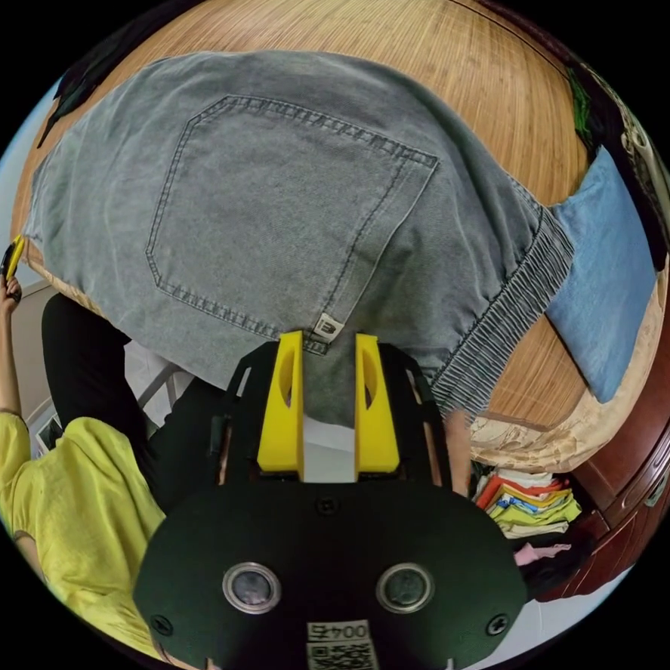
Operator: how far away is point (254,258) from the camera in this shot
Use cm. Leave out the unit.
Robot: 11.3
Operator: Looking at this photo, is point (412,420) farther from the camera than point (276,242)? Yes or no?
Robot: No.
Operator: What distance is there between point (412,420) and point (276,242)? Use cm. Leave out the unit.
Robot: 10.9
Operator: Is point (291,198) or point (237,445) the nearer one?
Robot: point (237,445)
